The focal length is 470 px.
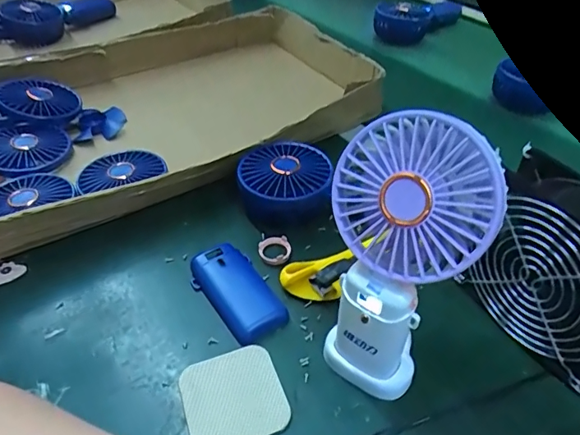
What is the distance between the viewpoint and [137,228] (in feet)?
1.458

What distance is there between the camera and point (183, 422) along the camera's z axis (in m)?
0.307

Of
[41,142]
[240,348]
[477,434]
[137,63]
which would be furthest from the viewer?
[137,63]

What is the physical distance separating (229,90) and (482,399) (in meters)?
0.494

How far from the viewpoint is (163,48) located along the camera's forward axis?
2.134 ft

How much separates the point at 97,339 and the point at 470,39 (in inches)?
29.06

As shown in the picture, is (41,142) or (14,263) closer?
(14,263)

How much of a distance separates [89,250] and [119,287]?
59 millimetres

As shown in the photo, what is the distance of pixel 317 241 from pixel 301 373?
0.132 metres

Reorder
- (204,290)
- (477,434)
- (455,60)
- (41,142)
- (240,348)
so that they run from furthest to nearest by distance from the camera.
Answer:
(455,60) > (41,142) > (204,290) > (240,348) > (477,434)

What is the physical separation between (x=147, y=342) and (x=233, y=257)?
0.095 metres

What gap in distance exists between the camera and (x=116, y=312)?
1.216 ft

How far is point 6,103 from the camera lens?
1.669 ft

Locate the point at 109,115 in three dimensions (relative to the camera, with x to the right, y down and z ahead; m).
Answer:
(-0.215, -0.122, 0.562)

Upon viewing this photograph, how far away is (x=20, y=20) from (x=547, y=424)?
789 millimetres

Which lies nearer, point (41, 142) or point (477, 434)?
point (477, 434)

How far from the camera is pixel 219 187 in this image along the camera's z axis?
469 millimetres

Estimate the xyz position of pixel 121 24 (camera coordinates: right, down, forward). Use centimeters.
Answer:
(-28.1, -32.4, 78.9)

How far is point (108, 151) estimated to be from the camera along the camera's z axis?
522mm

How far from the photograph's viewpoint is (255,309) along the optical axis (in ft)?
1.176

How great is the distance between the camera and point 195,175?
0.439 meters

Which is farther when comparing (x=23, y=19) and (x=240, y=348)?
(x=23, y=19)

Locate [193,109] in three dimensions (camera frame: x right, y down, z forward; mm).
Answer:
(-133, -148, 648)
